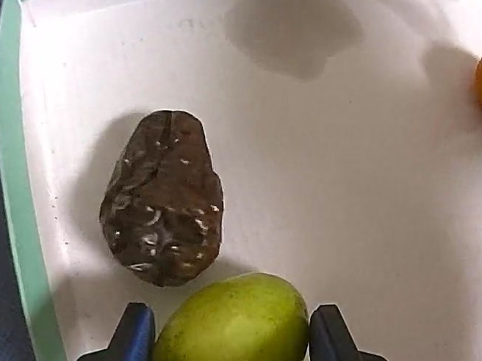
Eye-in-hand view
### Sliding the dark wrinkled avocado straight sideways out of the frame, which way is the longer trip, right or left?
Right.

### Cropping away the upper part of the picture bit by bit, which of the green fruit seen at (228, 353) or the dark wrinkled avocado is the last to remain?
The green fruit.

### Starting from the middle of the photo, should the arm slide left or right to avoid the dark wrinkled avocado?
Right.

